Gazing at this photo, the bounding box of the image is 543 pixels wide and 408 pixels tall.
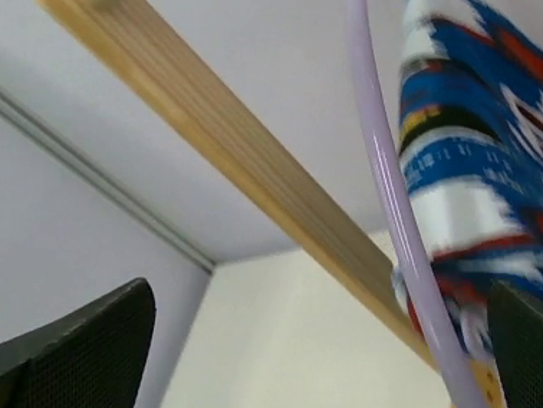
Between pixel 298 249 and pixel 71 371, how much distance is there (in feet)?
2.966

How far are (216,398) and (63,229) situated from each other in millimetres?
374

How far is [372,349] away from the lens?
75.2cm

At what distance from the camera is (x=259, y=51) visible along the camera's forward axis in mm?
701

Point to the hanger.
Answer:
(391,207)

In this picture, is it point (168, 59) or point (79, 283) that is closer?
point (168, 59)

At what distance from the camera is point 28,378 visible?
3.51 inches

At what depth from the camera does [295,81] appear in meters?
0.720

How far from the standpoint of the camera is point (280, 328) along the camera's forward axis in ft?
2.965

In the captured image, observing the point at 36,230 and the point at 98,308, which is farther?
the point at 36,230

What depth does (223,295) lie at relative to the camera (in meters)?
1.068

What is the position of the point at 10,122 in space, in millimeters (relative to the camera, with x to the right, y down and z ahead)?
(-408, -127, 931)

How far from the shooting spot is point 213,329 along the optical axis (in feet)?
3.358

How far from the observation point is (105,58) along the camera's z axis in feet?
1.035

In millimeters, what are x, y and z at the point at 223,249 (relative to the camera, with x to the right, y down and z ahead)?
(-91, 89, 1109)

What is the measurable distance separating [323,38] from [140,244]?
1.875 feet

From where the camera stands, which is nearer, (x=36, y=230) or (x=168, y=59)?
(x=168, y=59)
